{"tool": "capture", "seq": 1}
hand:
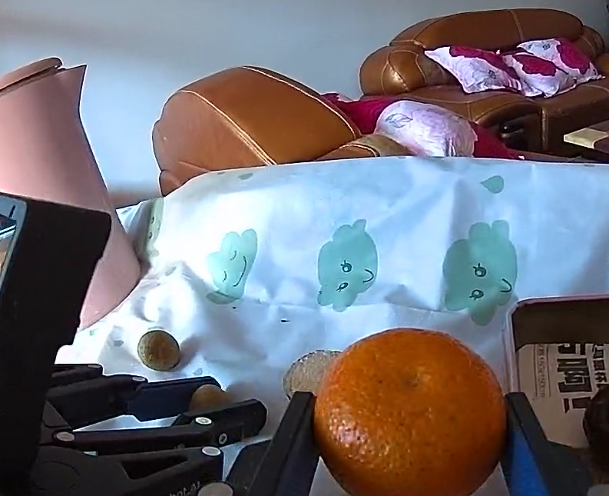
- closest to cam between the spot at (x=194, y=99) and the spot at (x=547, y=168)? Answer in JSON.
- {"value": "spot at (x=547, y=168)"}
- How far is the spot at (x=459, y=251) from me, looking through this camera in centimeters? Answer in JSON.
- {"value_cm": 26.8}
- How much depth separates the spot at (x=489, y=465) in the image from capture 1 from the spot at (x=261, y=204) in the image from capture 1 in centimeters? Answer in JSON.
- {"value_cm": 27.1}
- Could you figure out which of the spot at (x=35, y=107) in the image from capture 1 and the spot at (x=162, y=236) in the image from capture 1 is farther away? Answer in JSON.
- {"value": "spot at (x=162, y=236) in the image from capture 1"}
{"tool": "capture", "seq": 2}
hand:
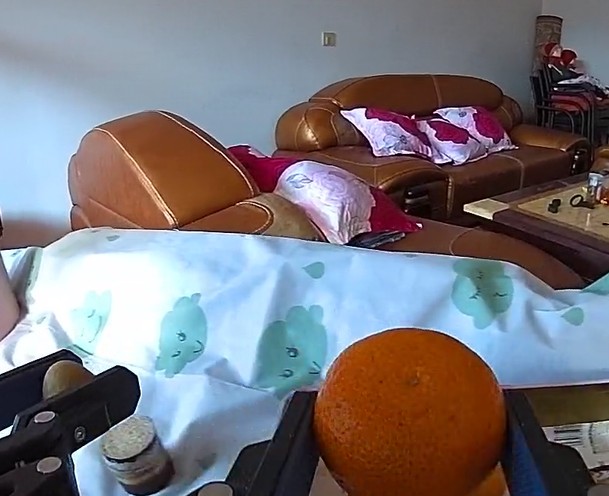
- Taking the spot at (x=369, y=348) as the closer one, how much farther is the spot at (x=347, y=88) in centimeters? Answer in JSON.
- {"value_cm": 257.5}
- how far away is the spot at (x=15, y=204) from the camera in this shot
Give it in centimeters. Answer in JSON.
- {"value_cm": 202.5}
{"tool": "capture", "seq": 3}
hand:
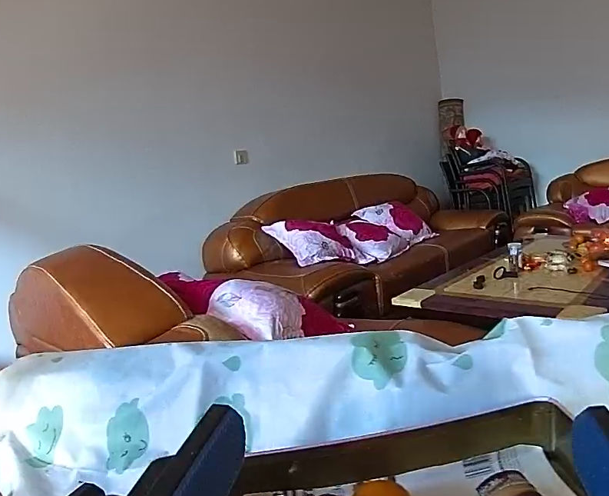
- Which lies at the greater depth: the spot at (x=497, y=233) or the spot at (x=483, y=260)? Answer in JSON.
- {"value": "spot at (x=497, y=233)"}
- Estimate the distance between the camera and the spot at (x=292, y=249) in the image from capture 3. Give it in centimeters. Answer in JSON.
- {"value_cm": 251.5}
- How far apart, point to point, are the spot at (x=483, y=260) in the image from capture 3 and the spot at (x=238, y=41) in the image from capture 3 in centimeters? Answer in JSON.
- {"value_cm": 213.5}
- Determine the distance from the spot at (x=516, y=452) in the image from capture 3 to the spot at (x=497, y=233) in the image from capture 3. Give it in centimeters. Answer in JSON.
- {"value_cm": 339.0}
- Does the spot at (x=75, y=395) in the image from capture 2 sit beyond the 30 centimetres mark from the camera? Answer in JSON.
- {"value": false}
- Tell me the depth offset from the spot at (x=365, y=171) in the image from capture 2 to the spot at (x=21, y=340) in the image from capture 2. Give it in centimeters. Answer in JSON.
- {"value_cm": -171.8}
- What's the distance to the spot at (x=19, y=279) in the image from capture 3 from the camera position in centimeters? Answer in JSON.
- {"value_cm": 151.1}
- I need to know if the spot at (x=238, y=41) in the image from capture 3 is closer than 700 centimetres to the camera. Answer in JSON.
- {"value": true}
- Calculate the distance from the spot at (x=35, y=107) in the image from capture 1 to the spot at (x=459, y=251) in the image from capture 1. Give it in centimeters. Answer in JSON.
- {"value_cm": 32.6}
